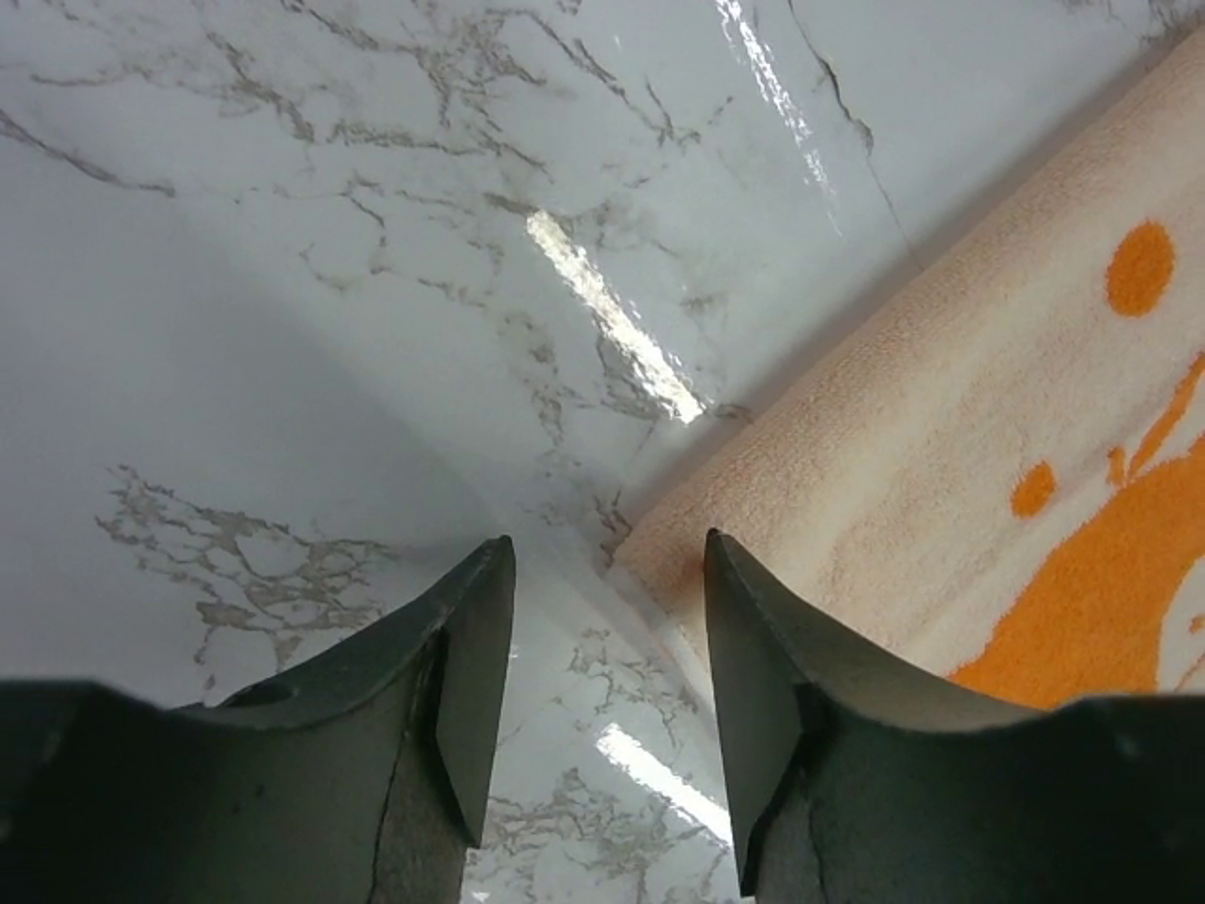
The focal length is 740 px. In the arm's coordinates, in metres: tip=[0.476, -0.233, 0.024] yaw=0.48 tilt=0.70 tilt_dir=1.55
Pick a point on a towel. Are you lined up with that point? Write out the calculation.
Towel: pixel (976, 484)
Going straight down, the gripper lands at: (586, 528)
Gap right in the picture ≈ 0.108 m
Gap up in the picture ≈ -0.002 m
Picture right, in the arm's axes = (cos(yaw), sin(yaw)) = (cos(0.48), sin(0.48)) = (0.887, 0.462)
Picture up, in the arm's axes = (-sin(yaw), cos(yaw)) = (-0.462, 0.887)
Move = gap right × picture right + gap up × picture up = 0.108 × (0.887, 0.462) + (-0.002) × (-0.462, 0.887) = (0.097, 0.048) m
Target = tip + move = (0.476, -0.233) + (0.097, 0.048) = (0.573, -0.185) m
Distance to move = √(0.097² + 0.048²) = 0.108 m
Lined up (within 0.02 m)? 0.108 ≥ 0.02, so no
